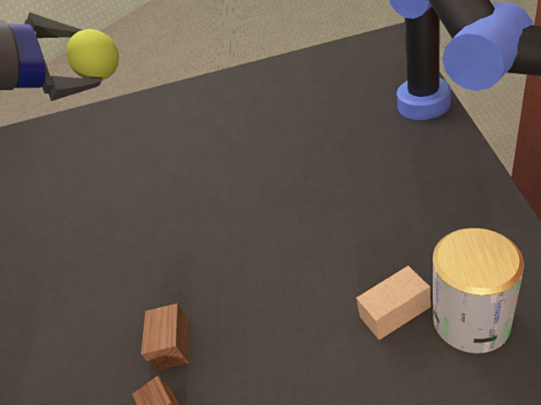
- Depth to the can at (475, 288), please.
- About 0.39 m.
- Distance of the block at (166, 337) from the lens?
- About 0.52 m.
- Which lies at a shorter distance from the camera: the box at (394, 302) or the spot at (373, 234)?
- The box at (394, 302).
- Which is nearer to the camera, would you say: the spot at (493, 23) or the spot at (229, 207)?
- The spot at (493, 23).
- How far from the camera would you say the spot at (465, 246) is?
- About 0.42 m.
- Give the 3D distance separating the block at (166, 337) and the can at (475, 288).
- About 0.32 m.
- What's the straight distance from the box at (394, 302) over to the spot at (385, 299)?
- About 0.01 m.
